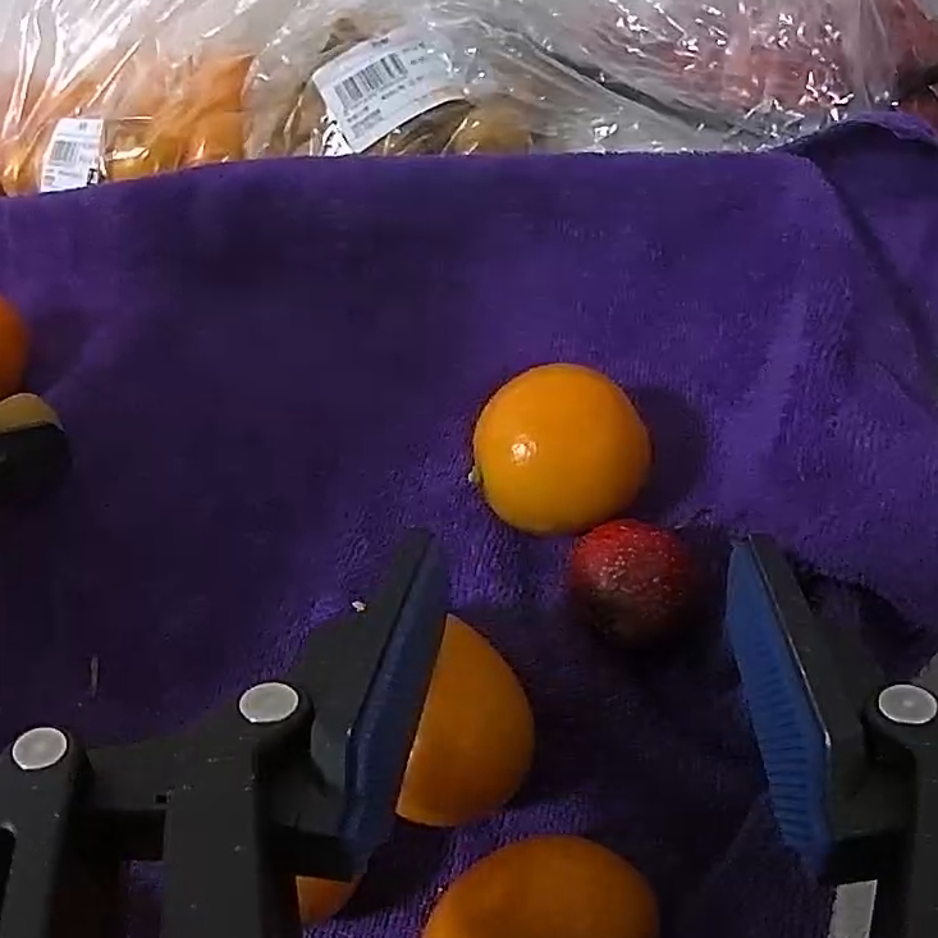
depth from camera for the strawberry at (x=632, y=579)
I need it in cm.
About 13 cm
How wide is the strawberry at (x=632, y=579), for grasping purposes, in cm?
About 2 cm
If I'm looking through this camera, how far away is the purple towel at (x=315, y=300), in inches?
About 9 in
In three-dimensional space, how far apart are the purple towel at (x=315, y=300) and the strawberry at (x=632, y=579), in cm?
About 13 cm
